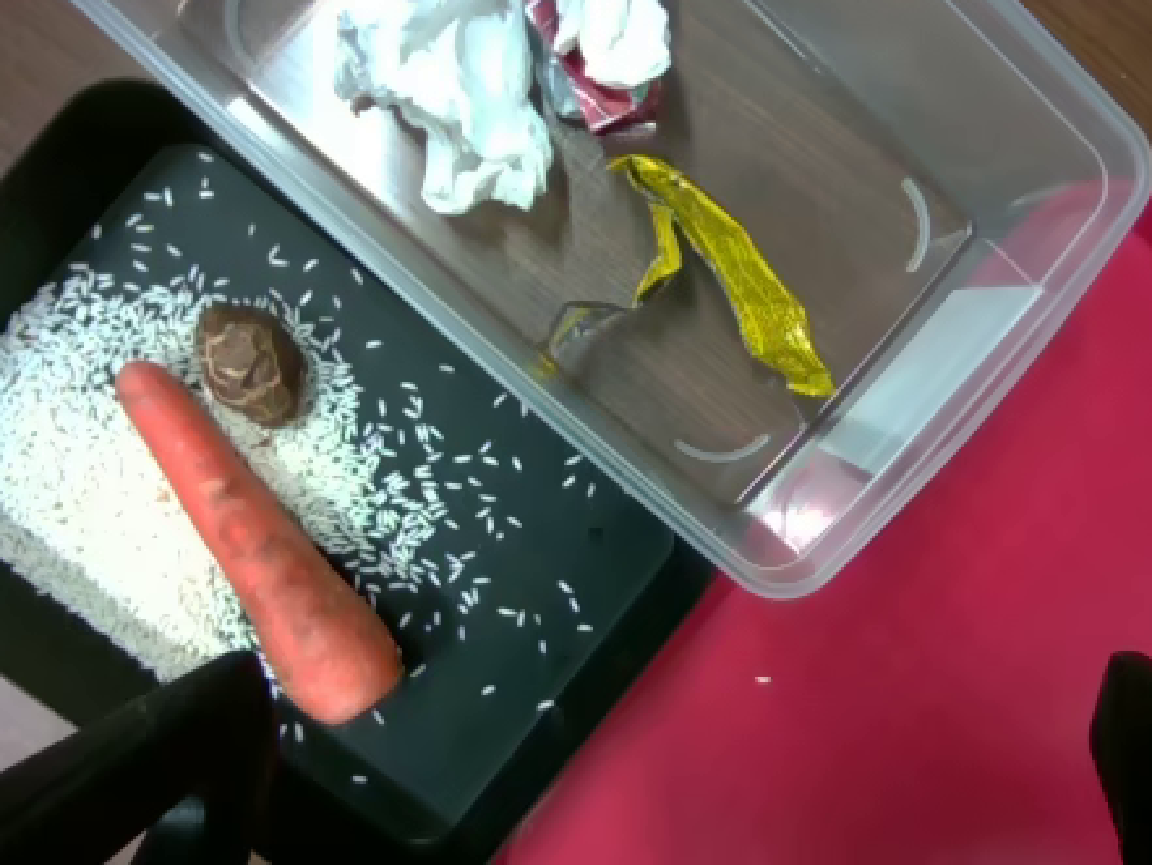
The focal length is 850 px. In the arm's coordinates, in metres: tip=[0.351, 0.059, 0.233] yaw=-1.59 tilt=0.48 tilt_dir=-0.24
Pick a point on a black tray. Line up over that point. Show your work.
Black tray: pixel (466, 756)
Going straight down, the gripper lands at: (619, 486)
Gap right in the image ≈ -0.060 m
Gap up in the image ≈ -0.107 m
Image right, in the arm's axes = (cos(yaw), sin(yaw)) = (cos(-1.59), sin(-1.59)) = (-0.019, -1.000)
Image up, in the arm's axes = (-sin(yaw), cos(yaw)) = (1.000, -0.019)
Move = gap right · image right + gap up · image up = -0.060 · (-0.019, -1.000) + (-0.107) · (1.000, -0.019) = (-0.106, 0.062) m
Target = tip + move = (0.351, 0.059) + (-0.106, 0.062) = (0.245, 0.121) m
Distance to move = √((-0.106)² + 0.062²) = 0.123 m
Lined up to begin with (within 0.02 m)? 0.123 ≥ 0.02, so no
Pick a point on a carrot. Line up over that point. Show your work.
Carrot: pixel (327, 641)
Going straight down, the gripper lands at: (619, 486)
Gap right in the image ≈ -0.101 m
Gap up in the image ≈ -0.050 m
Image right, in the arm's axes = (cos(yaw), sin(yaw)) = (cos(-1.59), sin(-1.59)) = (-0.019, -1.000)
Image up, in the arm's axes = (-sin(yaw), cos(yaw)) = (1.000, -0.019)
Move = gap right · image right + gap up · image up = -0.101 · (-0.019, -1.000) + (-0.050) · (1.000, -0.019) = (-0.048, 0.102) m
Target = tip + move = (0.351, 0.059) + (-0.048, 0.102) = (0.303, 0.161) m
Distance to move = √((-0.048)² + 0.102²) = 0.113 m
Lined up to begin with (within 0.02 m)? 0.113 ≥ 0.02, so no
